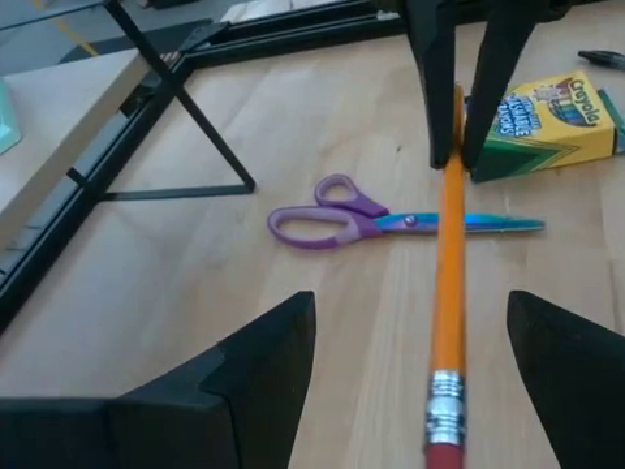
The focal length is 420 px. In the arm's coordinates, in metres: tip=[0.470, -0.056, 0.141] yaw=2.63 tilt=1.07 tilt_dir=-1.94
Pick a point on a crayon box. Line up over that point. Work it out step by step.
Crayon box: at (552, 129)
Where the gripper would land: (467, 450)
Error right in the image ≈ 0.089 m
Error up in the image ≈ 0.191 m
Image right, in the arm's axes = (cos(yaw), sin(yaw)) = (cos(2.63), sin(2.63)) = (-0.872, 0.490)
Image up, in the arm's axes = (-sin(yaw), cos(yaw)) = (-0.490, -0.872)
Move = error right × image right + error up × image up = 0.089 × (-0.872, 0.490) + 0.191 × (-0.490, -0.872) = (-0.171, -0.123) m
New position = tip + move = (0.470, -0.056) + (-0.171, -0.123) = (0.299, -0.179) m
Distance to move = √((-0.171)² + (-0.123)²) = 0.211 m
Already lined up (within 0.02 m)? 0.211 ≥ 0.02, so no
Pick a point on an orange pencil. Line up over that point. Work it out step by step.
Orange pencil: at (445, 395)
Where the gripper would land: (467, 450)
Error right in the image ≈ 0.007 m (measured in the arm's xy plane; from this camera angle, the point appears left of the landing spot)
Error up in the image ≈ -0.027 m (measured in the arm's xy plane; from this camera angle, the point appears above the landing spot)
Image right, in the arm's axes = (cos(yaw), sin(yaw)) = (cos(2.63), sin(2.63)) = (-0.872, 0.490)
Image up, in the arm's axes = (-sin(yaw), cos(yaw)) = (-0.490, -0.872)
Move = error right × image right + error up × image up = 0.007 × (-0.872, 0.490) + (-0.027) × (-0.490, -0.872) = (0.007, 0.027) m
New position = tip + move = (0.470, -0.056) + (0.007, 0.027) = (0.477, -0.029) m
Distance to move = √(0.007² + 0.027²) = 0.028 m
Already lined up (within 0.02 m)? 0.028 ≥ 0.02, so no
